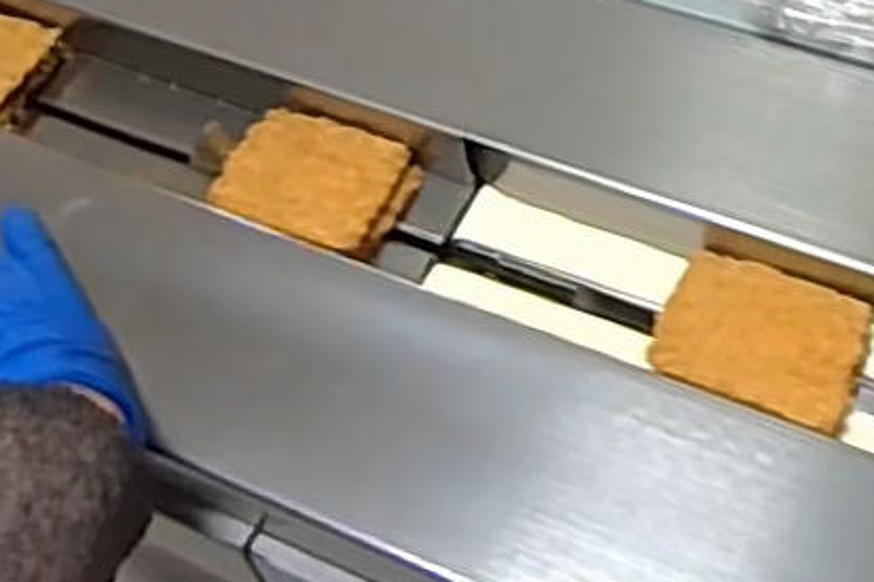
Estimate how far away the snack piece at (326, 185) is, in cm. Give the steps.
Edges: (230, 150), (403, 210)
Actual span ~ 9.4 cm
Apparent span = sqrt((403 - 230)**2 + (210 - 150)**2) = 183 px
Focal length ~ 1290 px
Distance = focal length * actual span / apparent span = 1290 * 9.4 / 183 = 66.3 cm
